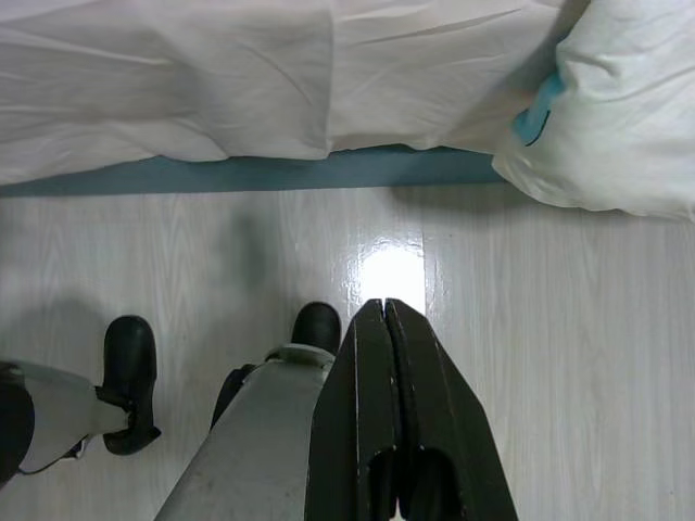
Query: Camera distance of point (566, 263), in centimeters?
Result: Approx. 66.3 cm.
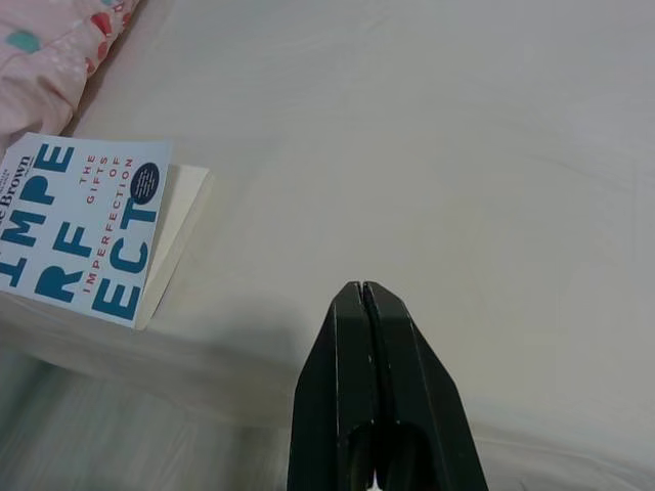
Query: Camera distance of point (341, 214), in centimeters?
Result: Approx. 33.6 cm.
